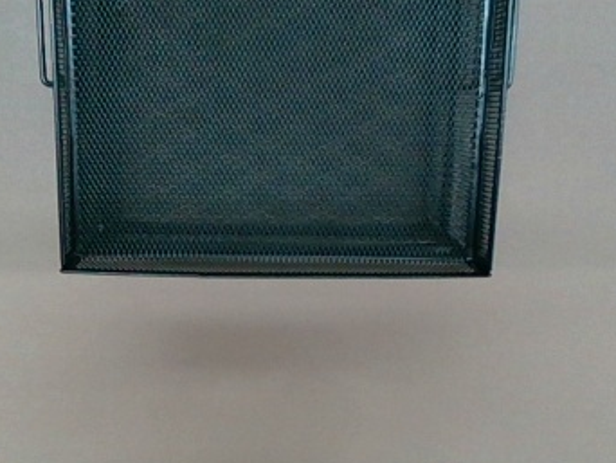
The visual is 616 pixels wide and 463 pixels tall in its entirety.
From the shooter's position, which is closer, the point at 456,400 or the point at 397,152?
the point at 397,152

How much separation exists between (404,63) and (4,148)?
1.016 feet

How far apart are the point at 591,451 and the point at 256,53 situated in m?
0.430

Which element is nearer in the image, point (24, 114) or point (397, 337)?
point (24, 114)

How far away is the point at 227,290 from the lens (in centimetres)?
55.1

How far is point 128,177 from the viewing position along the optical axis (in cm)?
48.0

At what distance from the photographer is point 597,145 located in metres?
0.554

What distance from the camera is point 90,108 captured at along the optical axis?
41.0cm

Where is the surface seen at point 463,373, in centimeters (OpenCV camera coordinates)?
(12.6, 11.6, 58.1)

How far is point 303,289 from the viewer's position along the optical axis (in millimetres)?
557

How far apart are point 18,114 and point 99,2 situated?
15.7 centimetres

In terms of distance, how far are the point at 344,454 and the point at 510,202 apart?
246mm

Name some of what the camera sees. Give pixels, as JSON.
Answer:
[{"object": "black wire-mesh stacked tray", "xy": [278, 87]}]

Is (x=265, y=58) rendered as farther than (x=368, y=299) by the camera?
No

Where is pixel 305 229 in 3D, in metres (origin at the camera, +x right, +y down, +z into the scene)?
(-0.003, -0.001, 0.545)

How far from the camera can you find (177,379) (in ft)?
1.842

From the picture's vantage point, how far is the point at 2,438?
0.559m

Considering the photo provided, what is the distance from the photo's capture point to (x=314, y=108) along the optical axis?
0.529 m
